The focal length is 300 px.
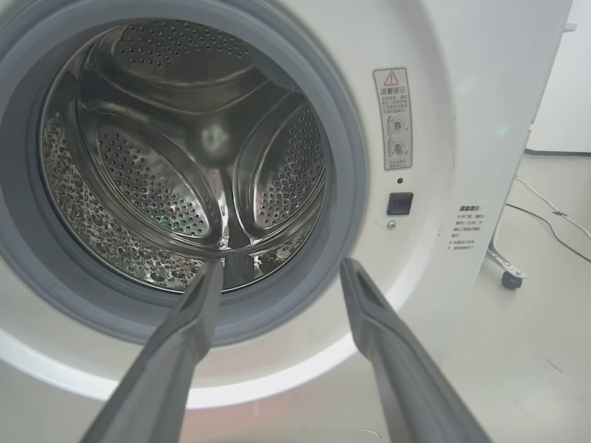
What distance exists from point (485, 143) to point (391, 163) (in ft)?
0.220

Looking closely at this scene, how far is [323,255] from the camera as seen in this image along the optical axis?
26.8 centimetres

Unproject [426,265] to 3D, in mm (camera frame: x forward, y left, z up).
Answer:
(273, -117, -40)

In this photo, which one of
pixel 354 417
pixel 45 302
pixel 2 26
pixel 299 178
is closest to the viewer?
pixel 2 26

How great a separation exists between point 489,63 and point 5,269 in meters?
0.424

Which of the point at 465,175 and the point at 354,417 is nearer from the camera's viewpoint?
the point at 465,175

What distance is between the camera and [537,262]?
3.744 ft

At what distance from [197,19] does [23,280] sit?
0.271 metres

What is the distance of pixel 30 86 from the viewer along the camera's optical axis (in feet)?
0.721

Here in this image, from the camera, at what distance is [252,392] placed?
1.055 feet

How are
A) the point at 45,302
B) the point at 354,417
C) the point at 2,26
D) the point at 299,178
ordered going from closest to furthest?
the point at 2,26 → the point at 45,302 → the point at 354,417 → the point at 299,178

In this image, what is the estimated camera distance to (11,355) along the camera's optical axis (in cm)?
26.4

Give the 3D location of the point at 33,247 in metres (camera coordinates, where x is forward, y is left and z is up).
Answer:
(0.251, 0.238, -0.023)

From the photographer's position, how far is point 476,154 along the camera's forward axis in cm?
23.3

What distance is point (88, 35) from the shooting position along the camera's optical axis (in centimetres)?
20.7

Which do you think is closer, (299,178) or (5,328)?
(5,328)

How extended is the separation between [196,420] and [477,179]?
0.399 m

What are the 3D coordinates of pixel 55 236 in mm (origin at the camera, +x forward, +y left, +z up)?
(286, 246, -15)

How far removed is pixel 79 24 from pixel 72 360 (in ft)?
1.025

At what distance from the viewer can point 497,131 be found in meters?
0.226

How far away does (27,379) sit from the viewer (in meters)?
0.271

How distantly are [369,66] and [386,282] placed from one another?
0.185m
